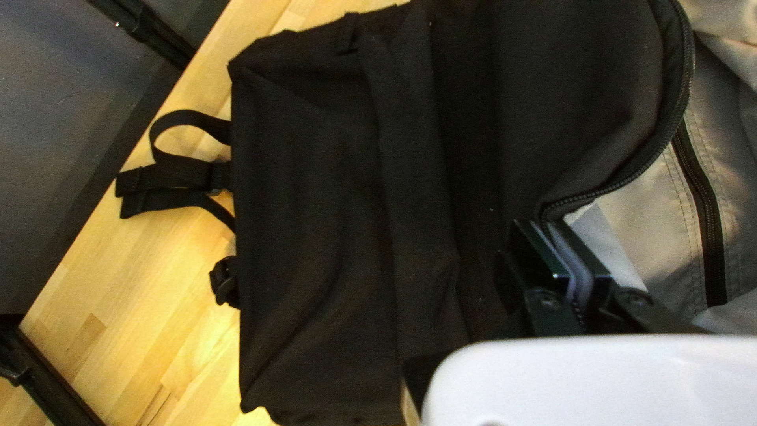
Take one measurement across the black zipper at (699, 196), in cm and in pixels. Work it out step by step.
True size ≈ 12.3 cm
Opposite edges: (684, 125), (723, 303)
Size in pixels = √((723 − 684)² + (303 − 125)²) = 182 px
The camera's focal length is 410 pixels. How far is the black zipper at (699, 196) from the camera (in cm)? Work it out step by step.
Distance = focal length × true size ÷ size in pixels = 410 × 12.3 ÷ 182 = 27.7 cm
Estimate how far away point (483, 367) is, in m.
0.076
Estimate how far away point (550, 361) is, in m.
0.077
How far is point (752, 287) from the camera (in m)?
0.265
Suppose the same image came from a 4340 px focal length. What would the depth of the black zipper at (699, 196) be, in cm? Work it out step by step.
Distance = focal length × true size ÷ size in pixels = 4340 × 12.3 ÷ 182 = 293.3 cm
